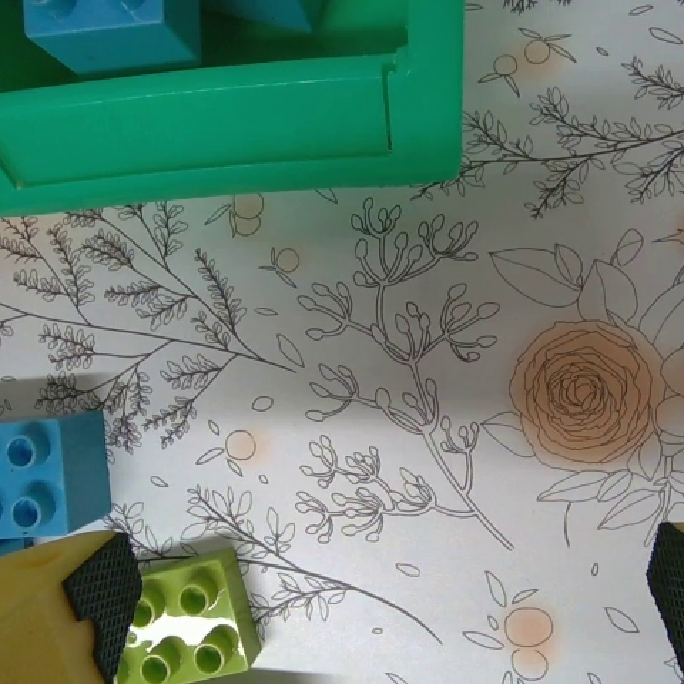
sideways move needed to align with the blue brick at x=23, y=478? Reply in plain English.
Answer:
Looks like 9.9 centimeters to the left.
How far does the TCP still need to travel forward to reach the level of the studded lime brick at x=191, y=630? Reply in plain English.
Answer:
3.5 centimeters forward.
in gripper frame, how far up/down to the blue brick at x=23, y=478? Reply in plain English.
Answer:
For the arm to point straight at the blue brick at x=23, y=478, its up/down shift in the gripper's own frame is 2.4 centimeters down.
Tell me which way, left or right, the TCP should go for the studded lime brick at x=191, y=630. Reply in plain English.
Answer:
I'm going with left.
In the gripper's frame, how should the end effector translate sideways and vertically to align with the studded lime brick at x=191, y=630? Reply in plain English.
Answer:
It's 5.5 centimeters to the left and 6.5 centimeters down.
